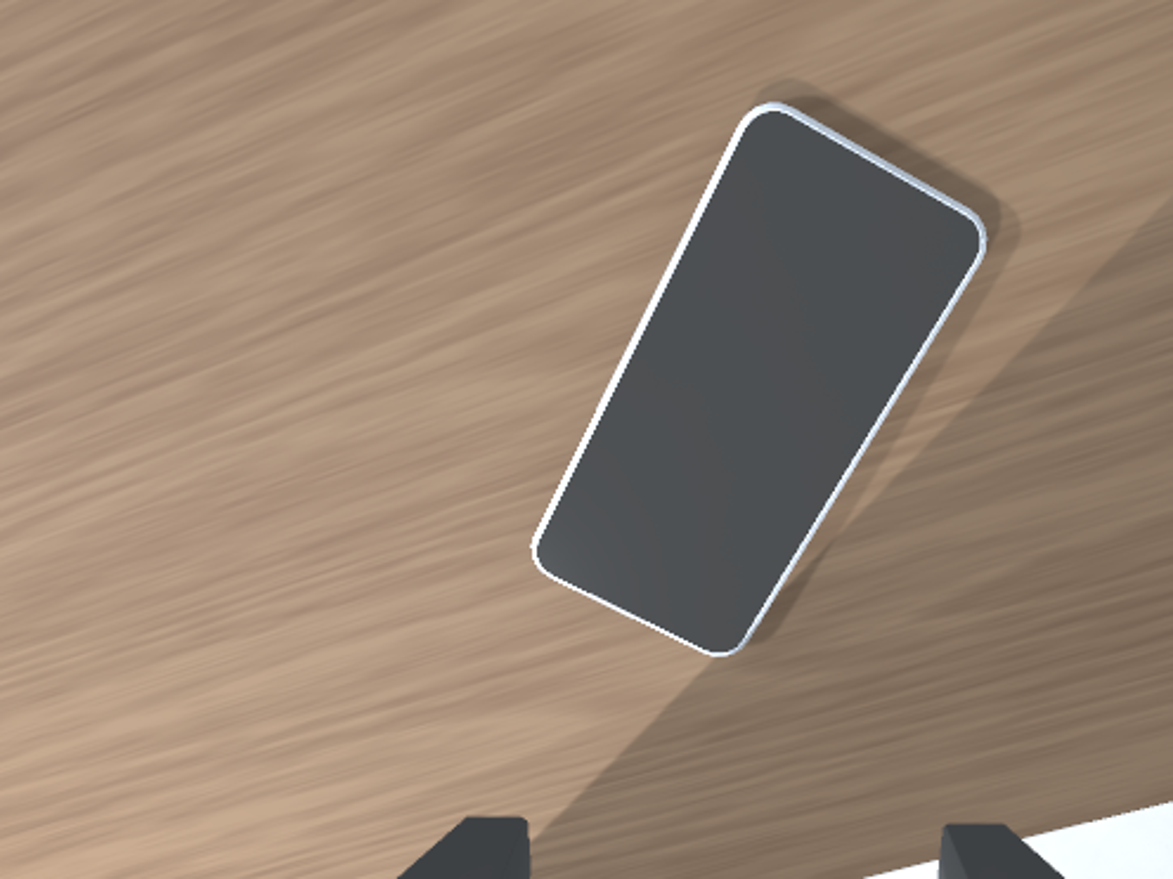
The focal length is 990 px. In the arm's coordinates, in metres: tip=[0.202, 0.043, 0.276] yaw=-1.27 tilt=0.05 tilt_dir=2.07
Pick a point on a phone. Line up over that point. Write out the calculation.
Phone: at (755, 379)
Spot straight below the gripper: (762, 398)
Offset right in the picture ≈ -0.002 m
Offset up in the picture ≈ 0.006 m
Picture right, in the arm's axes = (cos(yaw), sin(yaw)) = (cos(-1.27), sin(-1.27)) = (0.296, -0.955)
Picture up, in the arm's axes = (-sin(yaw), cos(yaw)) = (0.955, 0.296)
Move = offset right × picture right + offset up × picture up = -0.002 × (0.296, -0.955) + 0.006 × (0.955, 0.296) = (0.005, 0.004) m
Target = tip + move = (0.202, 0.043) + (0.005, 0.004) = (0.207, 0.047) m
Distance to move = √(0.005² + 0.004²) = 0.006 m
Lined up before the move (within 0.02 m)? 0.006 < 0.02, so yes
